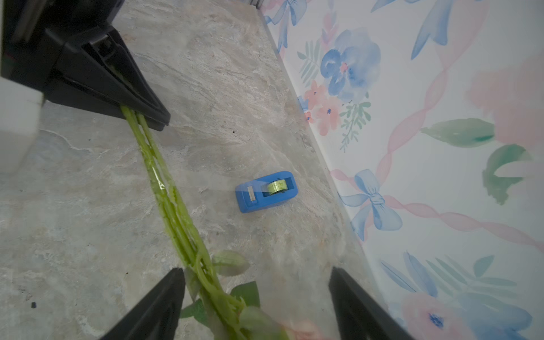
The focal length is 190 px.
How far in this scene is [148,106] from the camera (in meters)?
0.164

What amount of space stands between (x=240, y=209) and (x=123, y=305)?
207 mm

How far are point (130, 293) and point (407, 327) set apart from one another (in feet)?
1.922

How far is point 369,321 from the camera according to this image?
0.070 metres

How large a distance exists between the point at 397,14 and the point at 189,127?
448 millimetres

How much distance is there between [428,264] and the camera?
0.393 m

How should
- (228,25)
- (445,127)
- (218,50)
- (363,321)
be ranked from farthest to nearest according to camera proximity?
(228,25), (218,50), (445,127), (363,321)

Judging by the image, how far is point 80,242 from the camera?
25.2cm

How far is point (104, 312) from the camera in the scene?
24.2 cm

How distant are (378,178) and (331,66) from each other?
0.936ft

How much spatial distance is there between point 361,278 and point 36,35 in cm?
60.1

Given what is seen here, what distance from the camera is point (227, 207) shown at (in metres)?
0.359

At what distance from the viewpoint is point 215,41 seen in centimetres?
48.3

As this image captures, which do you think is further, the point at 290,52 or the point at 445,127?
the point at 290,52

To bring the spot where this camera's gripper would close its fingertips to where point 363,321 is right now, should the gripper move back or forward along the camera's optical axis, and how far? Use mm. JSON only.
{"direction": "back", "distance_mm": 21}

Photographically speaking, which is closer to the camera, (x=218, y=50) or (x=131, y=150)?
(x=131, y=150)

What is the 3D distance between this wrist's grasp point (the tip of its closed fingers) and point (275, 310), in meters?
0.307

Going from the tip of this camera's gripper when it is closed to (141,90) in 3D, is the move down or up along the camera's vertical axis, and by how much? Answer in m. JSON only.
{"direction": "up", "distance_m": 0.118}

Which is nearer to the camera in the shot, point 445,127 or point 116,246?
point 116,246

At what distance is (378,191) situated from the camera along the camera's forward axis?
44.9cm

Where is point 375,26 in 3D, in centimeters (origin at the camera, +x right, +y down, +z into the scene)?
(24.0, -27.7, 39.3)

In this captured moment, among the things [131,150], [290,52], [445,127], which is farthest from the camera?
[290,52]

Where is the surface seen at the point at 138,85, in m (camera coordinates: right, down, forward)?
(-0.110, -0.072, 0.173)

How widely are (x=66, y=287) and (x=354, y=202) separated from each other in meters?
0.560

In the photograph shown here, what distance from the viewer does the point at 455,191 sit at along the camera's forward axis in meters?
0.342

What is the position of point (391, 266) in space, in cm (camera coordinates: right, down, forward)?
(31.3, 21.5, 45.4)

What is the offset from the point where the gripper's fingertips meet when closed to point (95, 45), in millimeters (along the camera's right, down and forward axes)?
(-117, -134, 40)
